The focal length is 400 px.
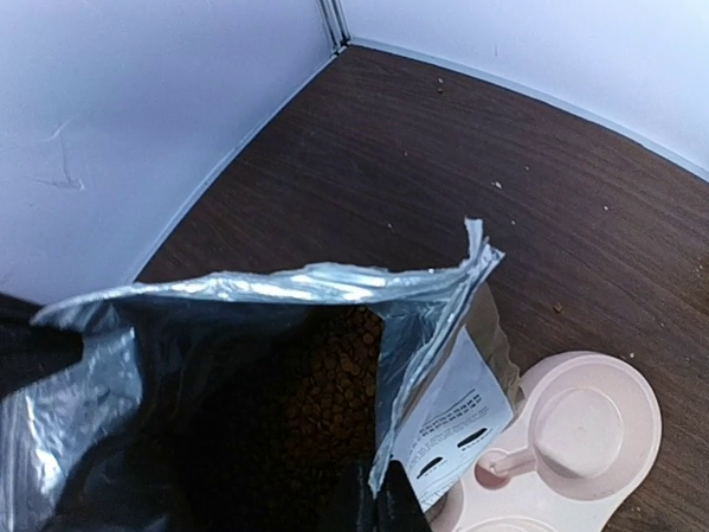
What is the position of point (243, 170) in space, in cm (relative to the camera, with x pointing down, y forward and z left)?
(-14.0, 56.4, 16.4)

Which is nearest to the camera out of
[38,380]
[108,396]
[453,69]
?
[38,380]

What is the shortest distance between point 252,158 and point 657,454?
0.64 m

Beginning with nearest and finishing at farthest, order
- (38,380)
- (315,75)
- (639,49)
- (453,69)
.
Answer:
(38,380)
(639,49)
(453,69)
(315,75)

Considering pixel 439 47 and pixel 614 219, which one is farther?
pixel 439 47

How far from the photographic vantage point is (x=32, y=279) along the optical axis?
1.431 ft

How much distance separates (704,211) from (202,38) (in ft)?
2.40

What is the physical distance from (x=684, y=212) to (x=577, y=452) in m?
0.33

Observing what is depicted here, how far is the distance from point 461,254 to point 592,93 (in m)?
0.32

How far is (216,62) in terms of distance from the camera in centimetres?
52.9

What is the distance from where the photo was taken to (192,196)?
61.5cm

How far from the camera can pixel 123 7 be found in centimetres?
37.2

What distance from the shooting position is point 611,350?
34.9 cm

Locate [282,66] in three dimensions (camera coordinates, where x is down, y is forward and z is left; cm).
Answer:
(-34.4, 63.3, 12.7)

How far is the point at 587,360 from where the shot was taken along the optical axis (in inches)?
12.22

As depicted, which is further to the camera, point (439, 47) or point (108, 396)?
point (439, 47)

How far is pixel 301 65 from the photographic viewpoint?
666mm

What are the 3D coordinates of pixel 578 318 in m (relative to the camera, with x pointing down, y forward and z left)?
(0.055, 0.373, -0.233)

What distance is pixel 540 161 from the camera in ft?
1.52

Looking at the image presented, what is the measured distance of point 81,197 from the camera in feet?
1.50

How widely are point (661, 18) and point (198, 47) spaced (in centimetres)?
61.1

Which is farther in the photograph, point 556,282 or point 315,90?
point 315,90

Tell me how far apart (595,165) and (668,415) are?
317 millimetres
